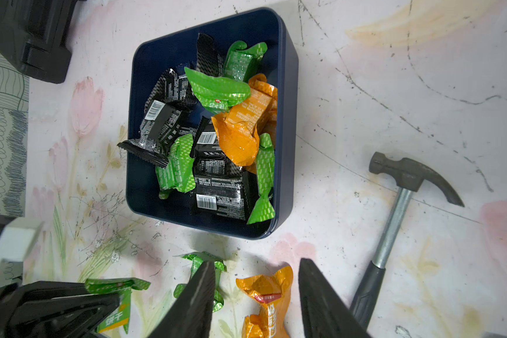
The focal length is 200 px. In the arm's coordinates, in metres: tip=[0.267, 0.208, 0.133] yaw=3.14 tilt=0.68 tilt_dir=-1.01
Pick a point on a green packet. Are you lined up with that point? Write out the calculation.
Green packet: at (264, 211)
Where the gripper would land if lowered vertically: (302, 223)
Error right in the picture ~ -0.017 m
Error up in the picture ~ 0.019 m
Picture right, in the arm's axes = (cos(yaw), sin(yaw)) = (cos(3.14), sin(3.14)) = (-1.000, 0.002)
Picture up, in the arm's axes = (-sin(yaw), cos(yaw)) = (-0.002, -1.000)
Move = error right * picture right + error up * picture up = -0.017 * (-1.000, 0.002) + 0.019 * (-0.002, -1.000) = (0.017, -0.019) m
New position = tip + move = (0.267, 0.208) + (0.017, -0.019) = (0.284, 0.189) m
Distance to move = sqrt(0.017**2 + (-0.019)**2) = 0.025 m
Lined up (within 0.02 m)? 0.025 >= 0.02, so no
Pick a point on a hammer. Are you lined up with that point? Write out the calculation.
Hammer: at (408, 171)
Where the gripper would land if lowered vertically: (302, 223)
Error right in the picture ~ 0.089 m
Error up in the picture ~ 0.048 m
Picture right, in the arm's axes = (cos(yaw), sin(yaw)) = (cos(3.14), sin(3.14)) = (-1.000, 0.002)
Picture up, in the arm's axes = (-sin(yaw), cos(yaw)) = (-0.002, -1.000)
Move = error right * picture right + error up * picture up = 0.089 * (-1.000, 0.002) + 0.048 * (-0.002, -1.000) = (-0.089, -0.048) m
New position = tip + move = (0.267, 0.208) + (-0.089, -0.048) = (0.178, 0.160) m
Distance to move = sqrt((-0.089)**2 + (-0.048)**2) = 0.101 m
Lined up (within 0.02 m)? 0.101 >= 0.02, so no
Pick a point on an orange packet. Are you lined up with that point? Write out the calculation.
Orange packet: at (267, 289)
Where the gripper would land if lowered vertically: (302, 223)
Error right in the picture ~ -0.031 m
Error up in the picture ~ -0.059 m
Picture right, in the arm's axes = (cos(yaw), sin(yaw)) = (cos(3.14), sin(3.14)) = (-1.000, 0.002)
Picture up, in the arm's axes = (-sin(yaw), cos(yaw)) = (-0.002, -1.000)
Move = error right * picture right + error up * picture up = -0.031 * (-1.000, 0.002) + (-0.059) * (-0.002, -1.000) = (0.031, 0.059) m
New position = tip + move = (0.267, 0.208) + (0.031, 0.059) = (0.298, 0.267) m
Distance to move = sqrt(0.031**2 + 0.059**2) = 0.067 m
Lined up (within 0.02 m)? 0.067 >= 0.02, so no
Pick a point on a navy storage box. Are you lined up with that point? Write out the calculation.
Navy storage box: at (254, 26)
Where the gripper would land if lowered vertically: (302, 223)
Error right in the picture ~ -0.032 m
Error up in the picture ~ 0.178 m
Picture right, in the arm's axes = (cos(yaw), sin(yaw)) = (cos(3.14), sin(3.14)) = (-1.000, 0.002)
Picture up, in the arm's axes = (-sin(yaw), cos(yaw)) = (-0.002, -1.000)
Move = error right * picture right + error up * picture up = -0.032 * (-1.000, 0.002) + 0.178 * (-0.002, -1.000) = (0.032, -0.178) m
New position = tip + move = (0.267, 0.208) + (0.032, -0.178) = (0.299, 0.030) m
Distance to move = sqrt(0.032**2 + (-0.178)**2) = 0.181 m
Lined up (within 0.02 m)? 0.181 >= 0.02, so no
